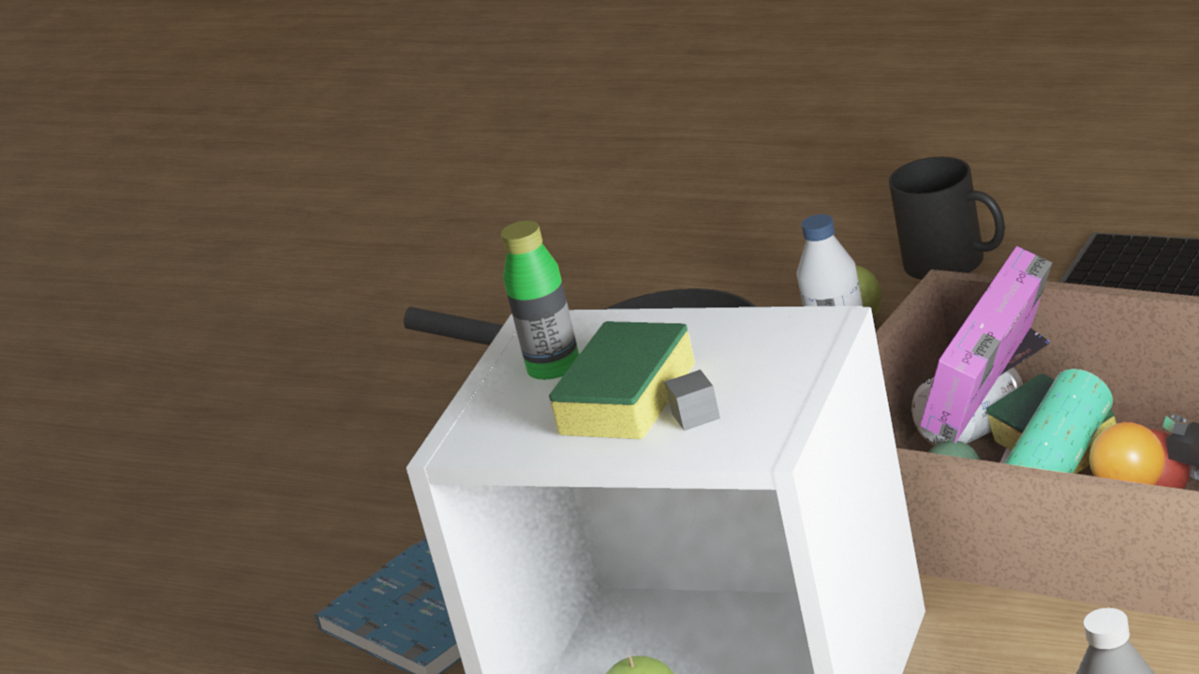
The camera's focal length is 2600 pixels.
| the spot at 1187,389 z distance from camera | 7.7 ft. |
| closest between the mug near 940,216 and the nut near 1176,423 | The nut. |
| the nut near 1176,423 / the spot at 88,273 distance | 4.7 ft. |
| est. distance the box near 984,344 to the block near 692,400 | 1.3 ft. |
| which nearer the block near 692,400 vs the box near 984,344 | The block. |
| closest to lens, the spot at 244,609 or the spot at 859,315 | The spot at 859,315. |
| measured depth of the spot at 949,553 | 7.2 ft. |
